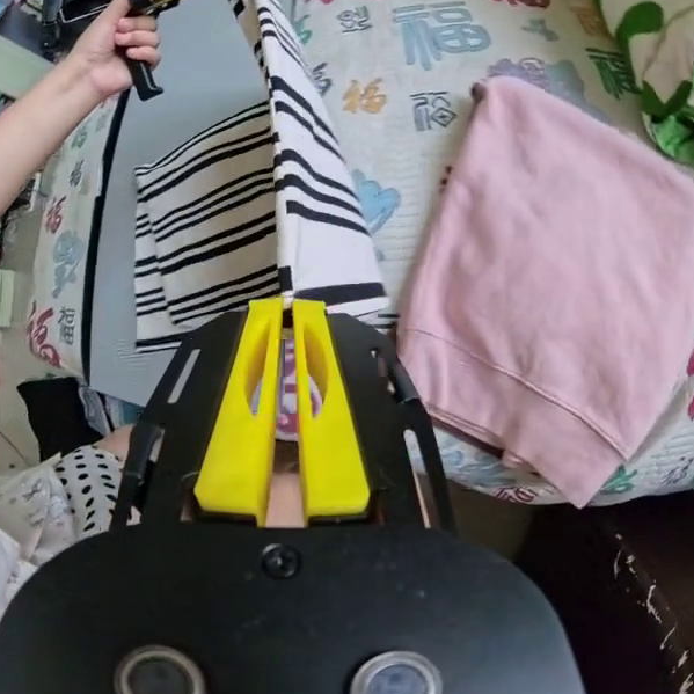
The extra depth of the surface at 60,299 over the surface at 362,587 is 27 in.
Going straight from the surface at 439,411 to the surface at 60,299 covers 41 in.
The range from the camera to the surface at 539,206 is 15 in.
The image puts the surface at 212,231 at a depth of 21 in.
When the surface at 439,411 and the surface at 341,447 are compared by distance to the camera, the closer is the surface at 341,447.
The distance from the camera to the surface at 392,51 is 18 in.
